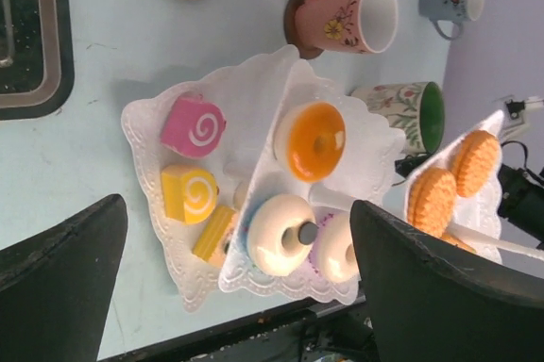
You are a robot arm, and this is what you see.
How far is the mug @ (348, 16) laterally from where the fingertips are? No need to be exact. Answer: Close to 119 millimeters right.
